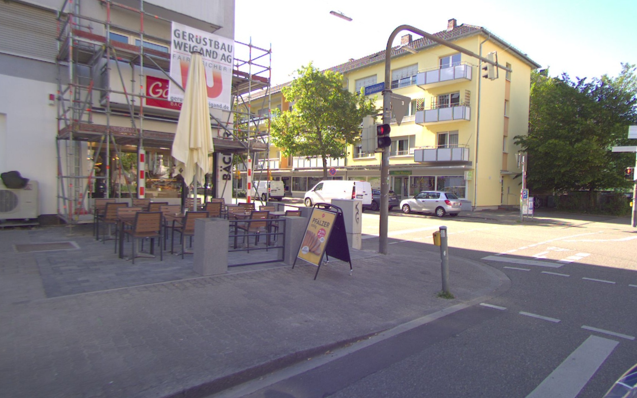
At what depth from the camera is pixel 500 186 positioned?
2833 centimetres

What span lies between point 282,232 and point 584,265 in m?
6.23

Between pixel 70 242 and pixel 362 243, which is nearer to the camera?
pixel 70 242

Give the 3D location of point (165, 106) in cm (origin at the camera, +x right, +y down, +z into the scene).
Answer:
(-446, -259, 1100)

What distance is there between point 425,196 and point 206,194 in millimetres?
13370

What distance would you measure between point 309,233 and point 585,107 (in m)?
28.9

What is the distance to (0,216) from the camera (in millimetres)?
9221

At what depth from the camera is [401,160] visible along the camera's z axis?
30.6m

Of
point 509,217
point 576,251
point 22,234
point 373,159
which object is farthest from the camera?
point 373,159

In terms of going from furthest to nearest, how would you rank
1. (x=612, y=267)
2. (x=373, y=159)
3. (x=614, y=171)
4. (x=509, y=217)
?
1. (x=373, y=159)
2. (x=614, y=171)
3. (x=509, y=217)
4. (x=612, y=267)

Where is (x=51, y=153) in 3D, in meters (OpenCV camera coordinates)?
(-7.24, -1.20, 10.35)

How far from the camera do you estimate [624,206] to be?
24.1m

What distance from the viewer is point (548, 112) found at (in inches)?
1206

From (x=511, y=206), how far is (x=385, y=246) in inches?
866

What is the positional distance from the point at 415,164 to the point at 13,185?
25.5m

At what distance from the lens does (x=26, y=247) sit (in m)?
7.11

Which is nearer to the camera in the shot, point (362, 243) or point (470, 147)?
point (362, 243)

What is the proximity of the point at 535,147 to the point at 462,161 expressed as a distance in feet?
21.3

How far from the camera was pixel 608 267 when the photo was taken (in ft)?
24.2

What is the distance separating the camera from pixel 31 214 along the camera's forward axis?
9.62 metres

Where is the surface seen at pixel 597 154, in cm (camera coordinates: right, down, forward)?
(1781, -272, 2339)

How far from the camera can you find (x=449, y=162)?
1078 inches

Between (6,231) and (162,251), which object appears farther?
(6,231)
